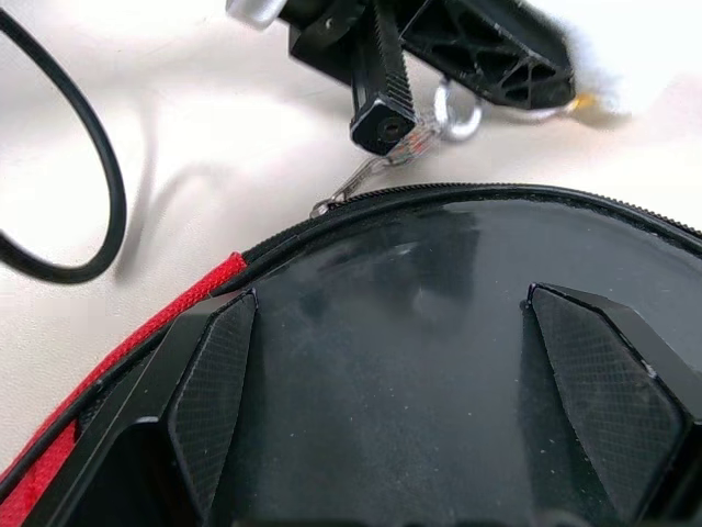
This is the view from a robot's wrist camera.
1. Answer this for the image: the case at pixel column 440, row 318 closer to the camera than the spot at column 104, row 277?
yep
